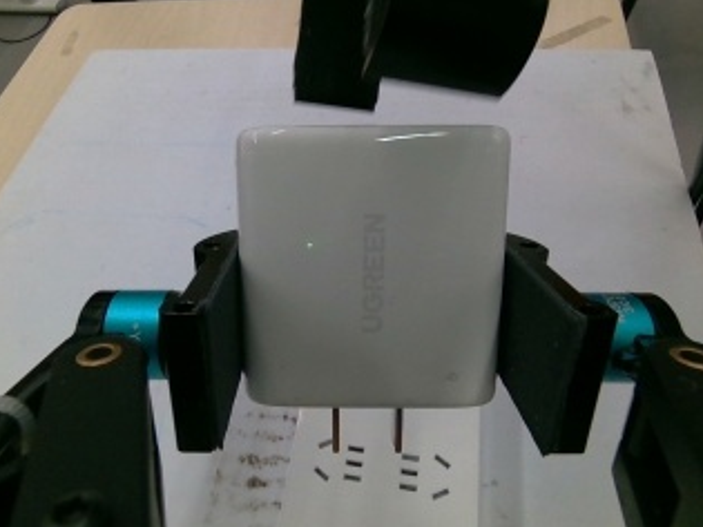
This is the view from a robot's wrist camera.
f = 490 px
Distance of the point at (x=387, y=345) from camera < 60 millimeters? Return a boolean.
false

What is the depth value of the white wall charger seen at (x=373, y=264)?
about 86 millimeters

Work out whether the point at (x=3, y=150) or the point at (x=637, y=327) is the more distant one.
the point at (x=3, y=150)

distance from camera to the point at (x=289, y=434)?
about 259 millimeters

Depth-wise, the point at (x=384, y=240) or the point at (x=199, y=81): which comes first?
the point at (x=384, y=240)

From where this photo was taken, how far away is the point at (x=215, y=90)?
about 409 millimeters

